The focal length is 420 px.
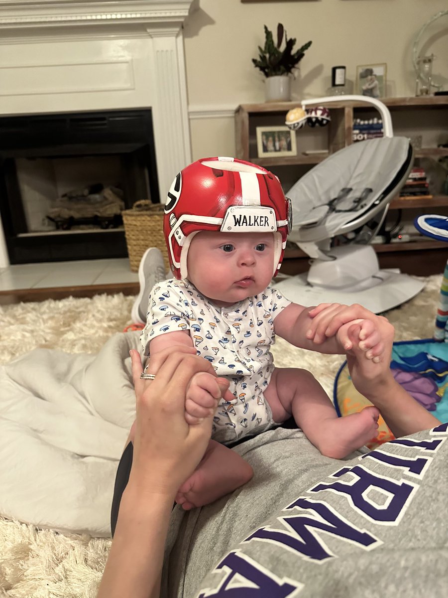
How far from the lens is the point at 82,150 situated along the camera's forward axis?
2.92m

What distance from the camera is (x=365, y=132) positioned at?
279 cm

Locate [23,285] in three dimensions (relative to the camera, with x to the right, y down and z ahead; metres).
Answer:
(-1.23, -0.08, 2.60)

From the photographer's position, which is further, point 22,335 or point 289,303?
point 22,335

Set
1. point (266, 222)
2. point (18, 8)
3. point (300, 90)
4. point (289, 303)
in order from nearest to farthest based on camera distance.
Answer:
point (266, 222) → point (289, 303) → point (18, 8) → point (300, 90)

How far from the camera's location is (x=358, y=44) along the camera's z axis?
2.93 meters

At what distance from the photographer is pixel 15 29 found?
8.68ft

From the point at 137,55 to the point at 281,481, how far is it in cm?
296

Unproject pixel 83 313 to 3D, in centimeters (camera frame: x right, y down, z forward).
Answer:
(-68, 7, 205)

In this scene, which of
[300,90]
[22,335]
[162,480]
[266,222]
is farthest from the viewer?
[300,90]

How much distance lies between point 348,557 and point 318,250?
181 centimetres

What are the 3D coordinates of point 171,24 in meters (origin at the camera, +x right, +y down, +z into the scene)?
(-0.33, -1.75, 2.70)

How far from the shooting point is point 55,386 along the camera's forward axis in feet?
3.81

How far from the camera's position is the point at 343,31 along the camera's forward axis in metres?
2.91

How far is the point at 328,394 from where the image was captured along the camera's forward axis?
50.6 inches

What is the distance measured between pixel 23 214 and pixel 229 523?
3.22m

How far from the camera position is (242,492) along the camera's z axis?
0.57m

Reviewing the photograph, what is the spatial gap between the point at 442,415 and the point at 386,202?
113 cm

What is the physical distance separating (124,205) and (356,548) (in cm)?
329

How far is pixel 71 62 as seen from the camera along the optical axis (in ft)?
9.06

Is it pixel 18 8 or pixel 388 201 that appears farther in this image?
pixel 18 8

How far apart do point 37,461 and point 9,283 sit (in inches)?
79.3

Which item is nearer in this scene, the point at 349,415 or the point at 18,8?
the point at 349,415
